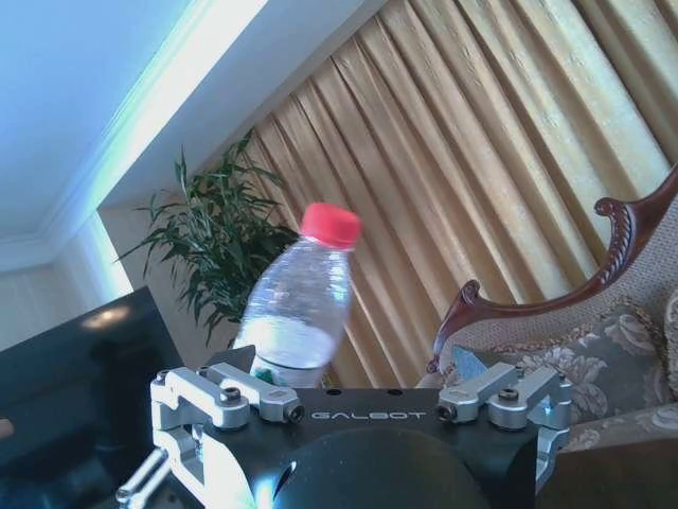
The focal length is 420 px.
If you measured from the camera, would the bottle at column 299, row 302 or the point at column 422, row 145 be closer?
the bottle at column 299, row 302
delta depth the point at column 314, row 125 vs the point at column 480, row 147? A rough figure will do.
0.5 m
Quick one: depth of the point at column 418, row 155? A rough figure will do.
2.3 m
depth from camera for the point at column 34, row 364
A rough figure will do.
2.1 m
